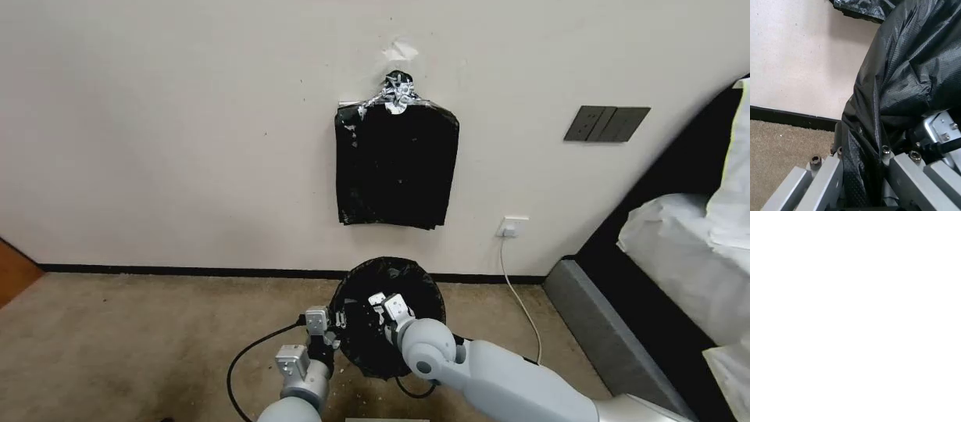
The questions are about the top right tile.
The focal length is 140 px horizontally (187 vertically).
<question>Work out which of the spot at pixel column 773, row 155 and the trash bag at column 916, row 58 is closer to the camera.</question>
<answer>The trash bag at column 916, row 58.</answer>
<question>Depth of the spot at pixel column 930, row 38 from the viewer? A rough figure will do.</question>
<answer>5 inches.</answer>
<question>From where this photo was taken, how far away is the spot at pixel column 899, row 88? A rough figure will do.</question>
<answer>5 inches.</answer>
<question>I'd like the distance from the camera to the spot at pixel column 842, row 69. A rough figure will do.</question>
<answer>20 inches.</answer>
